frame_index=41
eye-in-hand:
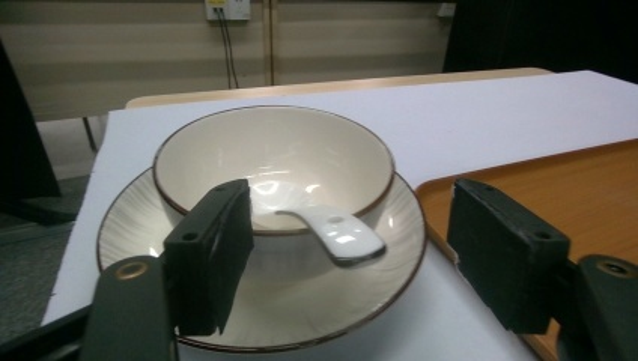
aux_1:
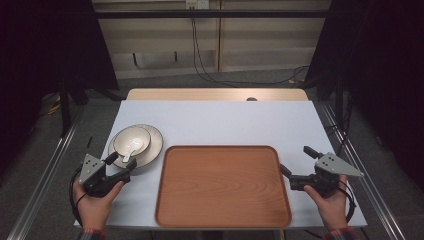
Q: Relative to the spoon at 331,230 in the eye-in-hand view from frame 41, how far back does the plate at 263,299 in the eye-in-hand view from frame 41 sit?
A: About 5.9 cm
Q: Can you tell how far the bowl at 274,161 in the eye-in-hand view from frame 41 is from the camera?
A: About 20.4 cm
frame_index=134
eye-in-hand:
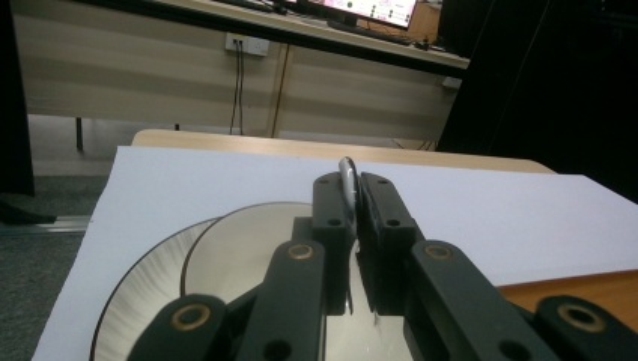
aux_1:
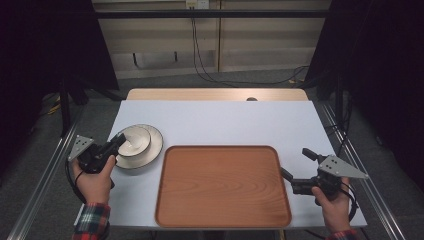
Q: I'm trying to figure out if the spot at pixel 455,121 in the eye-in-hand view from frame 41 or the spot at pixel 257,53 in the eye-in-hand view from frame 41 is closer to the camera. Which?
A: The spot at pixel 455,121 in the eye-in-hand view from frame 41
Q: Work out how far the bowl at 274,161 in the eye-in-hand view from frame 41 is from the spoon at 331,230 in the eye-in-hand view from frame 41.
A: About 10.9 cm
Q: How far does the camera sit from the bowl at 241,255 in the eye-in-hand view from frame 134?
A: About 17.5 cm
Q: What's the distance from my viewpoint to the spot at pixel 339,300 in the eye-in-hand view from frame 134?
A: About 8.3 cm
